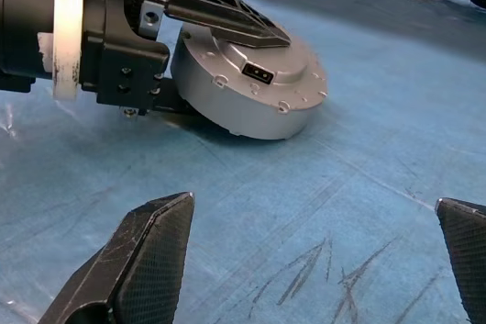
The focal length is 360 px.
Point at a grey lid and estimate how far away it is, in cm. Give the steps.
Position in the image: (259, 72)
Edge pixels: (172, 75), (325, 93)
Apparent size = sqrt((325 - 172)^2 + (93 - 75)^2) = 154 px
True size: about 8.9 cm
Depth = focal length * true size / apparent size = 360 * 8.9 / 154 = 20.8 cm
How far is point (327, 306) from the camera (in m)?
0.135
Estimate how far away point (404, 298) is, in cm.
13.9
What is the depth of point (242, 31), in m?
0.192
